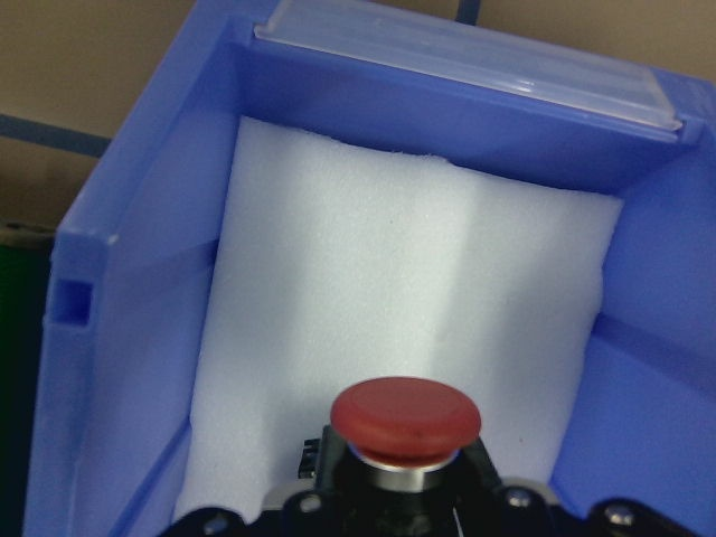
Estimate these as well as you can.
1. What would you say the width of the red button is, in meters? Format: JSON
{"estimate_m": 0.039}
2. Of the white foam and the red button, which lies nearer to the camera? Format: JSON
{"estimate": "red button"}
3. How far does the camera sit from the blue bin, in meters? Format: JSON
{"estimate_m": 0.193}
